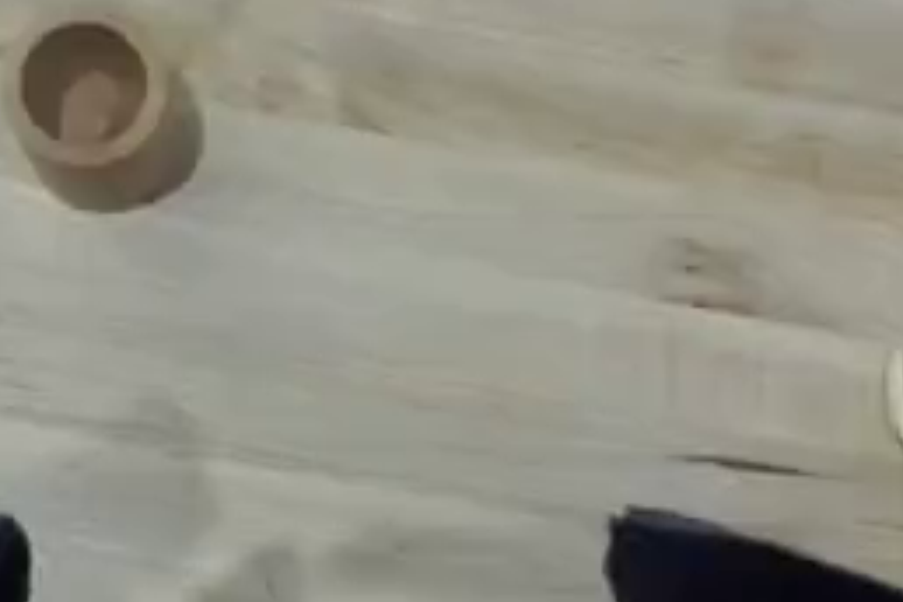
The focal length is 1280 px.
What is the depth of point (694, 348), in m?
0.497
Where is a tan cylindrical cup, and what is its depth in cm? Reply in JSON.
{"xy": [103, 110], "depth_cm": 46.8}
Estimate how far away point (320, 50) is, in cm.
50.1
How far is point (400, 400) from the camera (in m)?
0.490
